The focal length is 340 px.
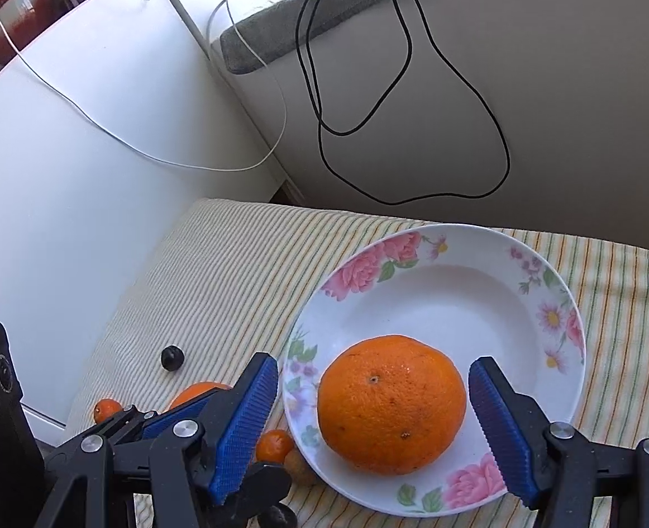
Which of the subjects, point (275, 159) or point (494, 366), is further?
point (275, 159)

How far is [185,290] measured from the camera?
0.38 metres

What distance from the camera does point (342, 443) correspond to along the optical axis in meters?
0.14

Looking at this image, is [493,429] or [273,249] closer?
[493,429]

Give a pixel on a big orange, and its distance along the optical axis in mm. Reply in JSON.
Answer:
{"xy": [391, 403], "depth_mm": 135}

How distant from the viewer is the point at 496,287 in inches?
7.46

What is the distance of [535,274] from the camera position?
0.17 m

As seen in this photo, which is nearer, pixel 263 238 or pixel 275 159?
pixel 263 238

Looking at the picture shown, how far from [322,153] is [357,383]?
1.521 feet

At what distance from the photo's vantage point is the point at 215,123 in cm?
52.9

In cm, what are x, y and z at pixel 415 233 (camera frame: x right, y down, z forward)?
(6.1, -2.1, 22.5)

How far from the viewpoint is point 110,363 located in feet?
1.25

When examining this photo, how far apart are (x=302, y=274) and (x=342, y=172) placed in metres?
0.31

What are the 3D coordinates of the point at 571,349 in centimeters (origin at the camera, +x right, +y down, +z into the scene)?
(12.1, 4.3, 13.4)

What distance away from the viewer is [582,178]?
1.058ft

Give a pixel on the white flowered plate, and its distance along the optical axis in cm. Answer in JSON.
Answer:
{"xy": [458, 305], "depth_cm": 20.5}

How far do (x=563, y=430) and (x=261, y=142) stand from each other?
24.90 inches

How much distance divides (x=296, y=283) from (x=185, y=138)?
357 mm

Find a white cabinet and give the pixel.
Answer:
(33, 154)

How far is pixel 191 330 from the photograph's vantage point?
33.3 centimetres
